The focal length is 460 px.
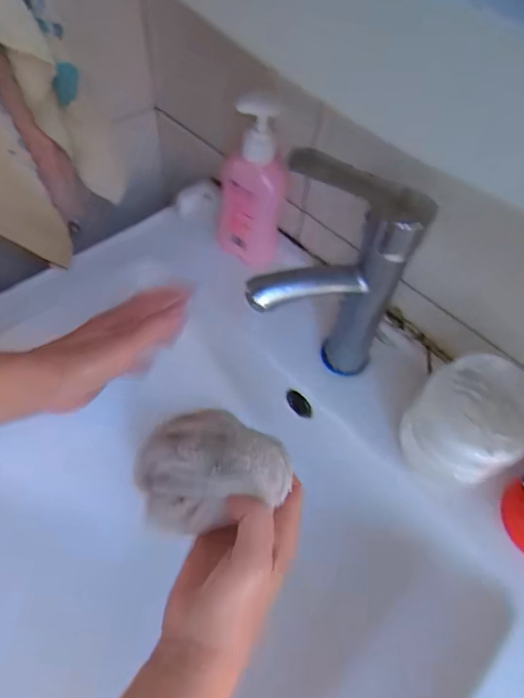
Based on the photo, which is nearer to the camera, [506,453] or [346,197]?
[506,453]

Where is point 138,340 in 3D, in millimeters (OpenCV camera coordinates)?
(-90, -6, 332)

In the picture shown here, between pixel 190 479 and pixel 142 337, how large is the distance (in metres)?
0.108

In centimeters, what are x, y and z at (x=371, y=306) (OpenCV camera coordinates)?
(9.9, -3.9, 41.4)

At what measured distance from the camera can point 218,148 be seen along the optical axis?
1.831ft

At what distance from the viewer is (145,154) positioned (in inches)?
25.48

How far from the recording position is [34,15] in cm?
35.4

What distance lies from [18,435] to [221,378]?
0.655 feet

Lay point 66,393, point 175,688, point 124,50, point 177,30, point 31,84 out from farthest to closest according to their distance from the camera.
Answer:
point 124,50 > point 177,30 > point 31,84 > point 66,393 > point 175,688

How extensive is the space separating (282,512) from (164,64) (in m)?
0.483

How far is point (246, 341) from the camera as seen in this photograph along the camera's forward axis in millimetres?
486

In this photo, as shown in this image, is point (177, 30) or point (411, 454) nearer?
point (411, 454)

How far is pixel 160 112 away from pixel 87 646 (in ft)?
1.922

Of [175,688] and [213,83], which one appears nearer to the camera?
[175,688]

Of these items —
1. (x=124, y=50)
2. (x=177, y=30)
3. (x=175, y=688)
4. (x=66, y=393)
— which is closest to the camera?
(x=175, y=688)

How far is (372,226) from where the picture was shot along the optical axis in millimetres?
336

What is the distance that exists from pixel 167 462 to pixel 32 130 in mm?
339

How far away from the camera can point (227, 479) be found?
0.944ft

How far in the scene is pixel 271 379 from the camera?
0.479 meters

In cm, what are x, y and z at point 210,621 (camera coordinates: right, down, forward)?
(-2.9, 15.7, 26.2)

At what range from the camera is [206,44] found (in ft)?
1.410

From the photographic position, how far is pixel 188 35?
43.7 cm

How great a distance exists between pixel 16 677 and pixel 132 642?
0.296 feet
